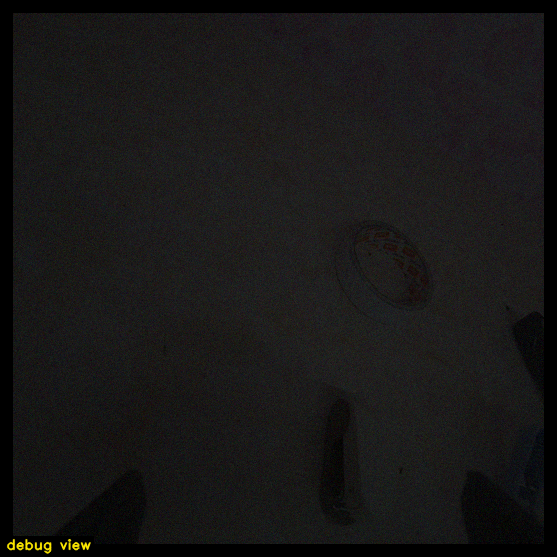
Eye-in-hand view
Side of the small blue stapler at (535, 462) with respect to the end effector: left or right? Right.
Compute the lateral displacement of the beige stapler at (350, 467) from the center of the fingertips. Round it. 1 inch right.
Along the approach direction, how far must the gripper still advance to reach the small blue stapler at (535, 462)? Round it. Around 4 inches.
